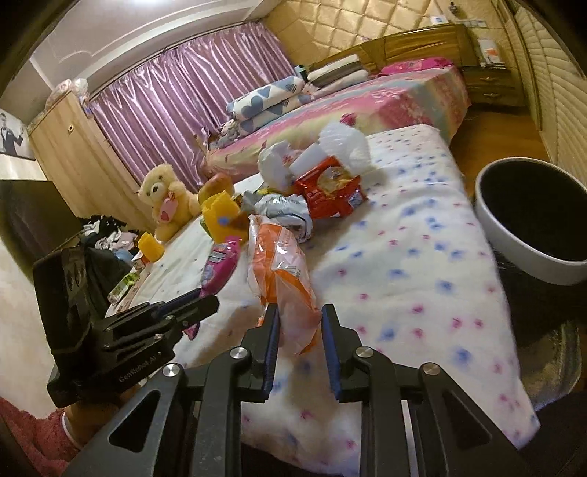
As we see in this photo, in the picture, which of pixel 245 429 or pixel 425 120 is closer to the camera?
pixel 245 429

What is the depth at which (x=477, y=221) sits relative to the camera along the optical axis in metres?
0.154

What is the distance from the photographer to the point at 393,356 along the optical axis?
11.8cm

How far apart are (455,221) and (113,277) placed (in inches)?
43.17

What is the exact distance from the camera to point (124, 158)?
1.690 meters

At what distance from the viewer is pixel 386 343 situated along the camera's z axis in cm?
12.6

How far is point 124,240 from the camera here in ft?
3.852

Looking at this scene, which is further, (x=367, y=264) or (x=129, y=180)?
(x=129, y=180)

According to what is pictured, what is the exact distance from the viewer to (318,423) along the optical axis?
0.353 feet

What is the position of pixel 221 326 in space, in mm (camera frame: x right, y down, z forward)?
(-78, 74, 211)

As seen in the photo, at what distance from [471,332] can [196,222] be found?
573 mm

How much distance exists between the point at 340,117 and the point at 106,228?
71.18 inches

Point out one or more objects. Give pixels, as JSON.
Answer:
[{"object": "orange-and-clear plastic bag", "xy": [279, 272]}, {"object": "white bin", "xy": [528, 220]}]

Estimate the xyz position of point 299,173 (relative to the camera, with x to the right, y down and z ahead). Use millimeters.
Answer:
(2, -96, 260)

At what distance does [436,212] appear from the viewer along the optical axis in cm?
18.1

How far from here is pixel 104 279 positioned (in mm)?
697

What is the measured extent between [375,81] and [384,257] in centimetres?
167.2

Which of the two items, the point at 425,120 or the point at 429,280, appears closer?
the point at 429,280
